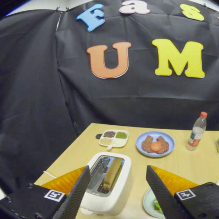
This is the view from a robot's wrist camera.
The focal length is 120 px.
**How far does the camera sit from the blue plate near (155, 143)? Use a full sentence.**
The distance between the lens and the blue plate near (155, 143) is 518 mm.

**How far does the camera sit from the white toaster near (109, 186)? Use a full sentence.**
The distance between the lens and the white toaster near (109, 186) is 193 mm.

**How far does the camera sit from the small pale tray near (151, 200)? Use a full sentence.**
The distance between the lens and the small pale tray near (151, 200) is 235 mm.

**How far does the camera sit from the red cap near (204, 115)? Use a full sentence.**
The distance between the lens and the red cap near (204, 115) is 370 mm.

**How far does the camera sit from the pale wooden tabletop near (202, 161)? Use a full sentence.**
The distance between the lens and the pale wooden tabletop near (202, 161) is 346 mm.

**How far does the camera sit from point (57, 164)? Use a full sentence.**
The distance between the lens and point (57, 164) is 466 mm.

